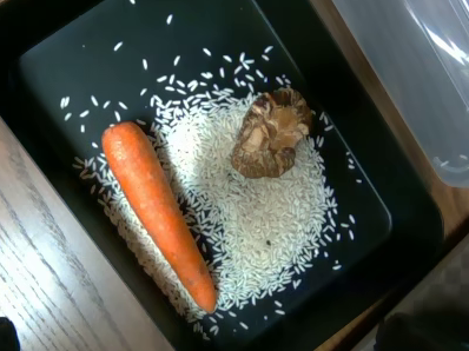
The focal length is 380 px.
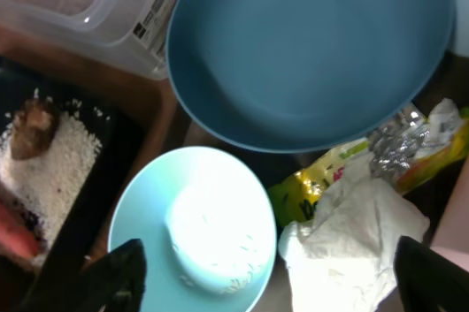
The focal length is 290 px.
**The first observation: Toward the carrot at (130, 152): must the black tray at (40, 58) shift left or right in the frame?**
Right.

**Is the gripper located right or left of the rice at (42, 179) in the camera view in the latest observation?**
Right.

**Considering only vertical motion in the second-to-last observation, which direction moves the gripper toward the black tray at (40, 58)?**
Up.

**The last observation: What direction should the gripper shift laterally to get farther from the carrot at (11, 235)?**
Right.

